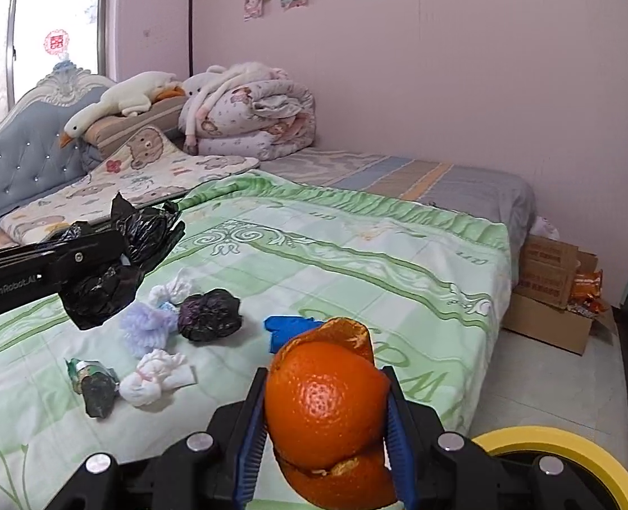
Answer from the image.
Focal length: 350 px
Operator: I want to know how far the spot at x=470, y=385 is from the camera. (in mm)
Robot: ~351mm
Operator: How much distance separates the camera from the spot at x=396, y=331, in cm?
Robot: ~42.5cm
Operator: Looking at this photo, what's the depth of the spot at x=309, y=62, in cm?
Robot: ~178.7cm
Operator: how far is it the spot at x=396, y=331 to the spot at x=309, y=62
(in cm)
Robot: ~183.5cm
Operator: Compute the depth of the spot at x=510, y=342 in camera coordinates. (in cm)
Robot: ~116.7cm
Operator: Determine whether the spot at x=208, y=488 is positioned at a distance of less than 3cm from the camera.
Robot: no
